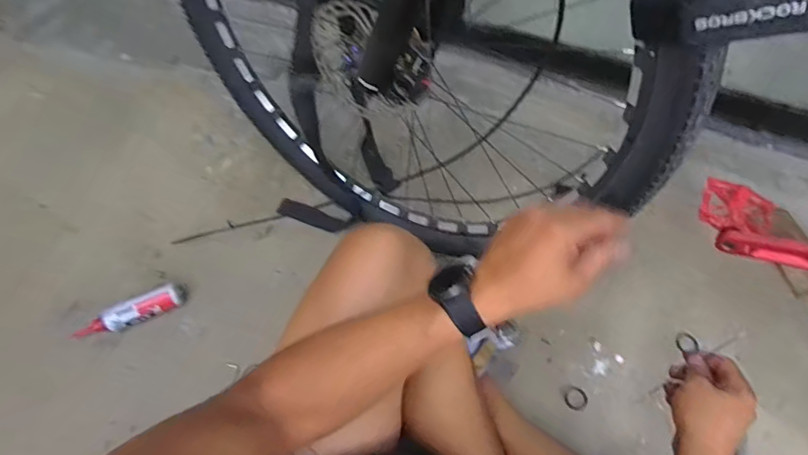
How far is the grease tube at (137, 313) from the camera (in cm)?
76.9
